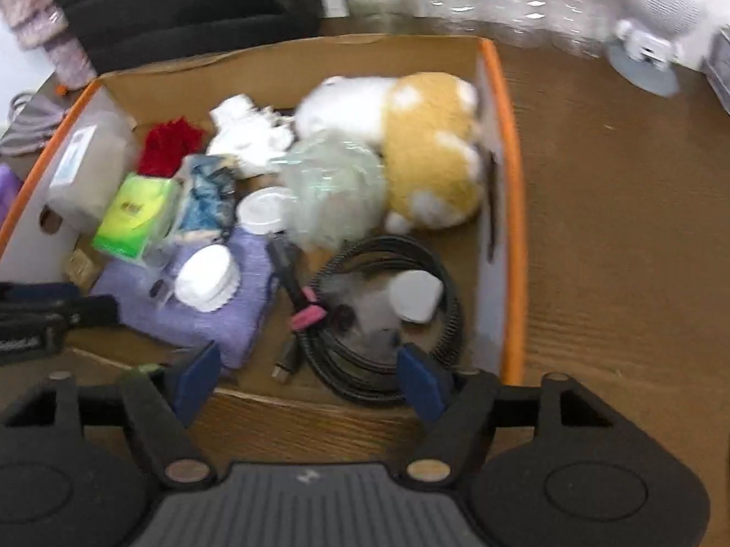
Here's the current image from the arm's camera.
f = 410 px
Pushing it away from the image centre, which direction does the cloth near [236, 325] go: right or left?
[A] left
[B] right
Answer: A
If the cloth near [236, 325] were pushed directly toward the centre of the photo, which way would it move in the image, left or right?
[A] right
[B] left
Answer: A
